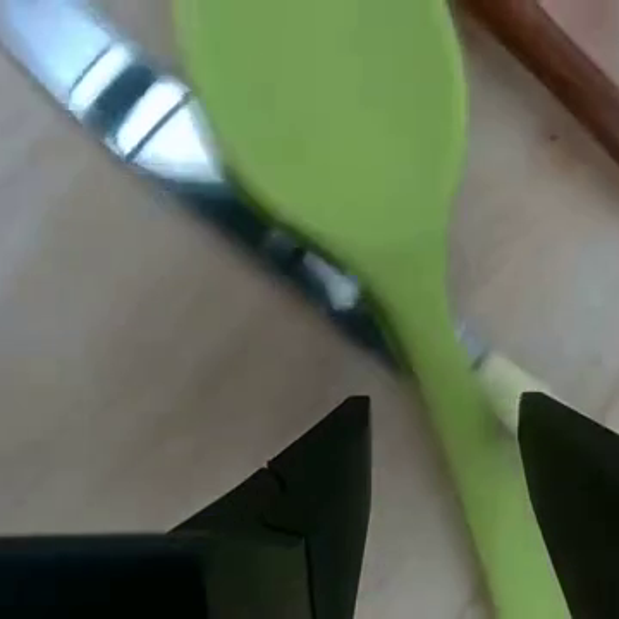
Question: With 12 o'clock as straight ahead, which is closer to the direction of the green handle for a viewer in front of the camera looking back at it: 9 o'clock or 3 o'clock?
Answer: 9 o'clock

Question: If the green handle were pushed to the right in the image, would it end up nearer the photo's centre?
Answer: no

